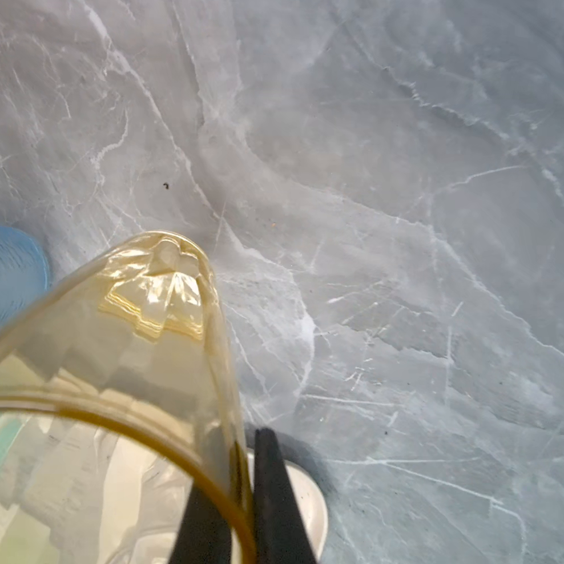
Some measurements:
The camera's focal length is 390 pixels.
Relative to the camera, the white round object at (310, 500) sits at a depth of 255mm.
